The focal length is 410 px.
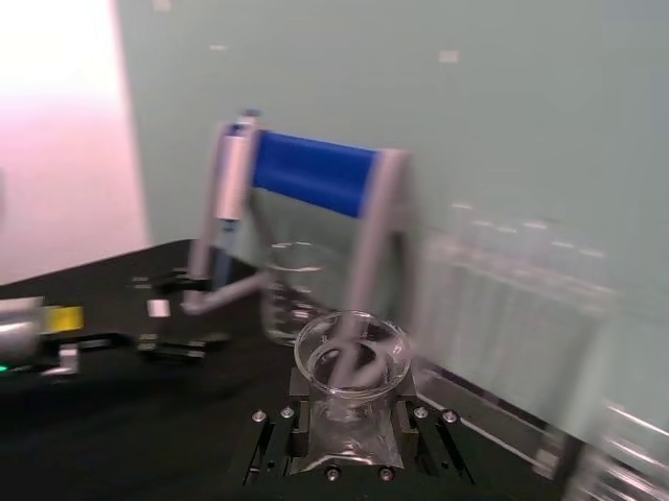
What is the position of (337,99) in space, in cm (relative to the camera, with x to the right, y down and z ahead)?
(0.7, -19.3, 52.3)

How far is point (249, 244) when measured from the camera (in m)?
0.755

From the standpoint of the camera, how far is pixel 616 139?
0.332 meters

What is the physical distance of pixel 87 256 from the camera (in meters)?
0.965

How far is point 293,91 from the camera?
22.51 inches

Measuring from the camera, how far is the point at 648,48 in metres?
0.304

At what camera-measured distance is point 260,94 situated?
621mm

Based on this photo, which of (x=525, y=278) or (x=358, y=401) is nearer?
(x=358, y=401)

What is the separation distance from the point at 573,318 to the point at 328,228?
1.082 feet

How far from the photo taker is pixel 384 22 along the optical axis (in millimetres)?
449

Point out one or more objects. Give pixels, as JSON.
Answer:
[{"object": "flask", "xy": [350, 391]}]

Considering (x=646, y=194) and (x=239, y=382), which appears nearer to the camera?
(x=646, y=194)

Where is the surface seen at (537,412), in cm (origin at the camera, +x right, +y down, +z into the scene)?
(22.4, 17.7, 44.4)

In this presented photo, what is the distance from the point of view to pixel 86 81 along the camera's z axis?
840mm

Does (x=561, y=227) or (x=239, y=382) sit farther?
(x=239, y=382)

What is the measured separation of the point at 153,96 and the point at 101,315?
0.651 metres

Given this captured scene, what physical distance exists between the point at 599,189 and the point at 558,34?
0.134 metres

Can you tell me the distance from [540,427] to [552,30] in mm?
383
